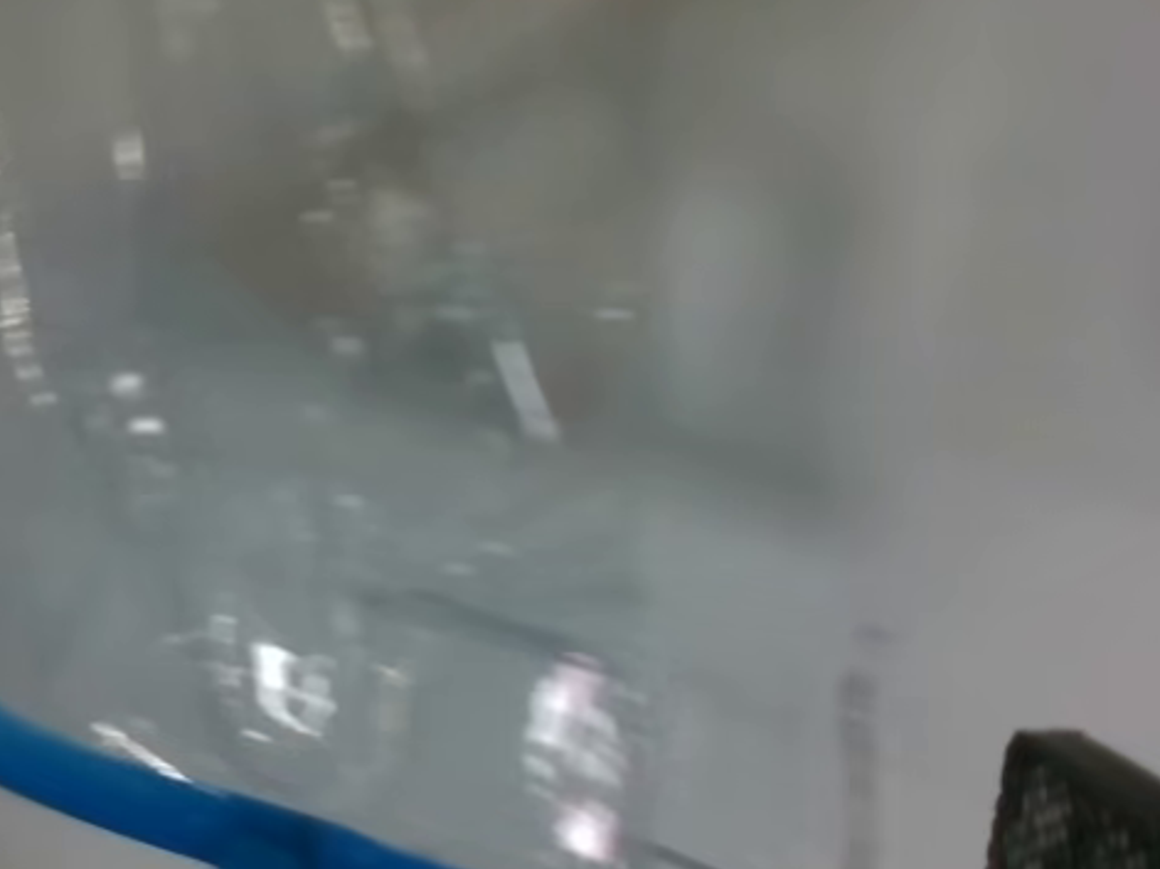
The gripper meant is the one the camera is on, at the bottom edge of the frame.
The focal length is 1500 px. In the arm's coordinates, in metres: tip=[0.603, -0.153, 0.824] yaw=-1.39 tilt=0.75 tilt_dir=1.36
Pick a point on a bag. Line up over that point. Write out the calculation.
Bag: pixel (326, 483)
Spot straight below the gripper: (867, 619)
Error right in the picture ≈ -0.091 m
Error up in the picture ≈ 0.008 m
Picture right, in the arm's axes = (cos(yaw), sin(yaw)) = (cos(-1.39), sin(-1.39)) = (0.180, -0.984)
Picture up, in the arm's axes = (-sin(yaw), cos(yaw)) = (0.984, 0.180)
Move = error right · picture right + error up · picture up = -0.091 · (0.180, -0.984) + 0.008 · (0.984, 0.180) = (-0.009, 0.091) m
New position = tip + move = (0.603, -0.153) + (-0.009, 0.091) = (0.594, -0.062) m
Distance to move = √((-0.009)² + 0.091²) = 0.091 m
Lined up already (within 0.02 m)? 0.091 ≥ 0.02, so no
